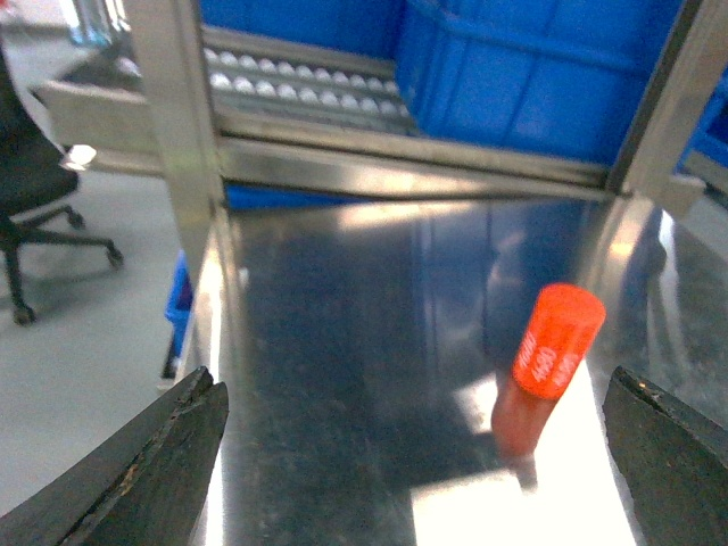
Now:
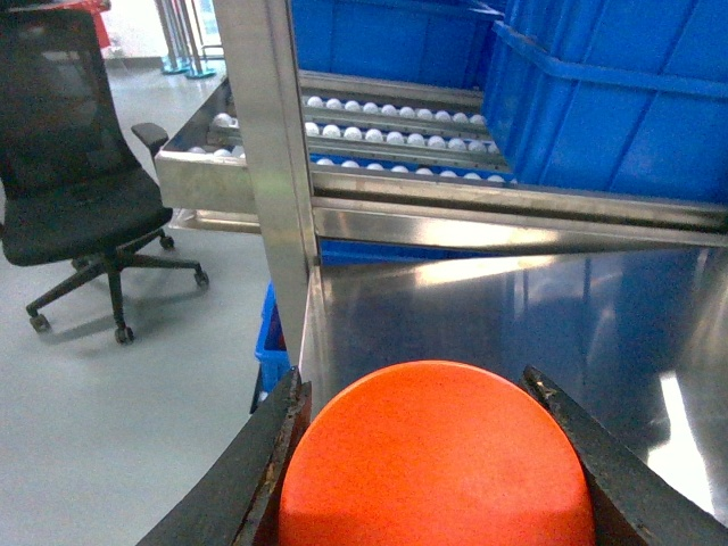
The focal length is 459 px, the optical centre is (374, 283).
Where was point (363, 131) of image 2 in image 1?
[277, 89]
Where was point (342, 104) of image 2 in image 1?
[260, 65]
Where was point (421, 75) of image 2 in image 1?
[338, 43]
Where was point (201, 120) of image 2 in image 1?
[101, 63]
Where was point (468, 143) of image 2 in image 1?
[380, 106]
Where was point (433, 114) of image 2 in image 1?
[349, 80]
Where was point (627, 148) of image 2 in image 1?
[519, 107]
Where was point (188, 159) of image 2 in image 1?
[81, 93]
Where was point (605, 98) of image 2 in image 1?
[498, 57]
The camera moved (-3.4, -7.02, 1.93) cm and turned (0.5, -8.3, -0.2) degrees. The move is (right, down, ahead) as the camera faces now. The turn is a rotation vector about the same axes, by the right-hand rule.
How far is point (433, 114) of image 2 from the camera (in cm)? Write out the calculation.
Match in image 1: (349, 80)
Lens distortion: small
Without the rotation = (349, 80) rotated by (-0.5, 8.3, 0.2) degrees = (416, 84)
Disparity in y = 84 - 114 = -30 px
Pixels from centre = 84 - 283 = -199 px
Depth = (focal length · move down - pixels from centre · move ahead) / disparity = (459 · (-7.02) - (-199) · 1.93) / (-30) = (-3222.18 - (-384.07)) / (-30) = -2838.11 / (-30) = 94.6 cm
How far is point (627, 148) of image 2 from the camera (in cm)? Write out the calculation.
Match in image 1: (519, 107)
Lens distortion: small
Without the rotation = (519, 107) rotated by (-0.5, 8.3, 0.2) degrees = (596, 102)
Disparity in y = 102 - 148 = -46 px
Pixels from centre = 102 - 283 = -181 px
Depth = (focal length · move down - pixels from centre · move ahead) / disparity = (459 · (-7.02) - (-181) · 1.93) / (-46) = (-3222.18 - (-349.33)) / (-46) = -2872.85 / (-46) = 62.5 cm
